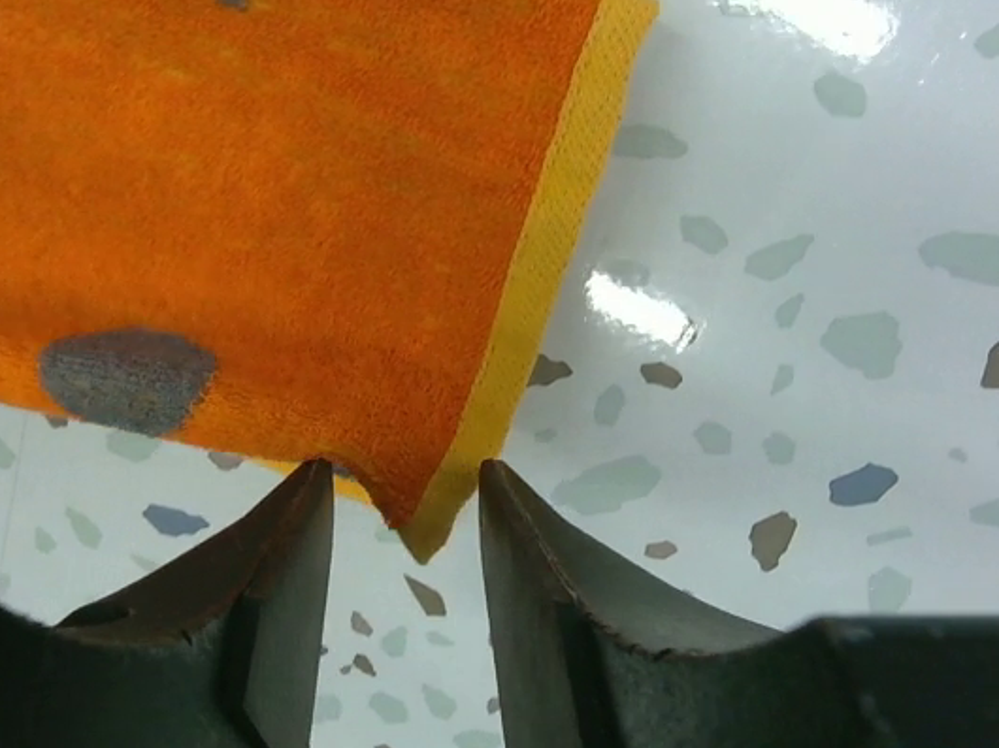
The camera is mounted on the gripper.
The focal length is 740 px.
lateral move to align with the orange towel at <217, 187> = 1.5 in left.
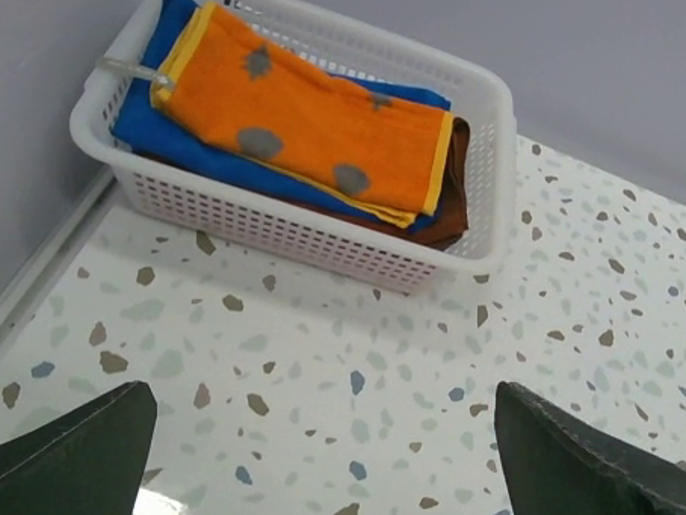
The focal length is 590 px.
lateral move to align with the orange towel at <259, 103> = 2.8 in left.
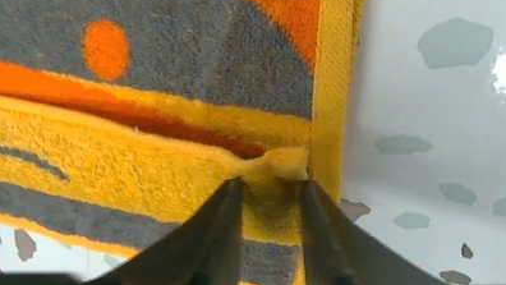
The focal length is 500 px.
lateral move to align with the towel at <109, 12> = 2.0 in left.
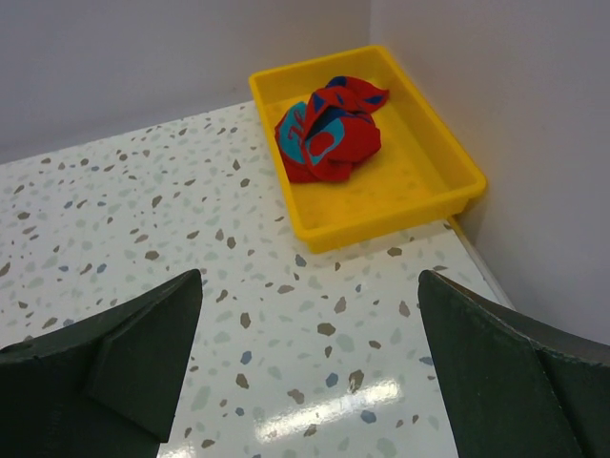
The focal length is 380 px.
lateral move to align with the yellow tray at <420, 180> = 6.3 in right.
